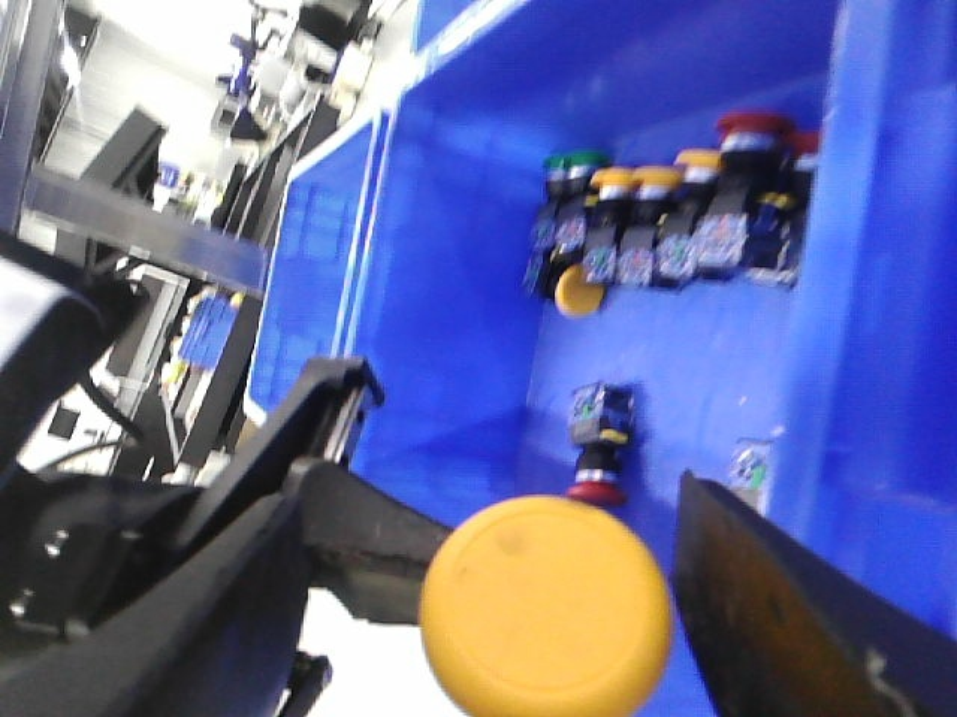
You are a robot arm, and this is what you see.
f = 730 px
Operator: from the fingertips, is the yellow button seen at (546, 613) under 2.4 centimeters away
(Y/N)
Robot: Y
